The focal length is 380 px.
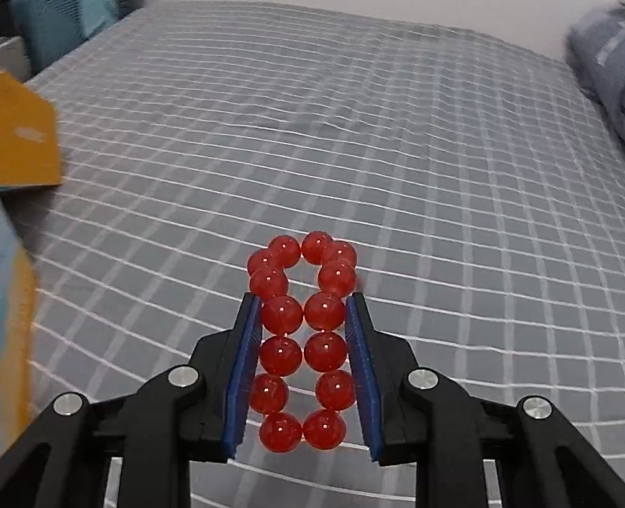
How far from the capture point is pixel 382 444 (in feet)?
0.221

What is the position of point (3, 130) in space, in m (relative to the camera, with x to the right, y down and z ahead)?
(-0.311, -0.113, 0.275)

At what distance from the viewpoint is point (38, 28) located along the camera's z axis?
2.413ft

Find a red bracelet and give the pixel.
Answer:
(304,335)

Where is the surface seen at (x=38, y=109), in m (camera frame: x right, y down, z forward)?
(-0.350, -0.173, 0.368)

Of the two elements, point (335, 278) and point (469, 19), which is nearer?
point (335, 278)

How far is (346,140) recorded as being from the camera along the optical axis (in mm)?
591

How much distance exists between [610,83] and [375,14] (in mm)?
694

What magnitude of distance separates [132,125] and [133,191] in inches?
8.19

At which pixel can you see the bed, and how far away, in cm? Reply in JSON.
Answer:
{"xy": [421, 179], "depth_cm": 52.8}

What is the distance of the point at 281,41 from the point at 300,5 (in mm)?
257

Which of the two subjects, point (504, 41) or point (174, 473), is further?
point (504, 41)

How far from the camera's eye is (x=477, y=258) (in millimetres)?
416

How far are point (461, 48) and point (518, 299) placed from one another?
0.779 meters

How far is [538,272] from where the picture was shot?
1.318ft

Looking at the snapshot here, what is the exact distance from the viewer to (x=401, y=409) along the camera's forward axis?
0.075 metres

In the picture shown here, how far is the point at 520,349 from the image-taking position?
326mm

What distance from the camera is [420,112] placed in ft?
2.232

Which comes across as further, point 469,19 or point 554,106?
point 469,19
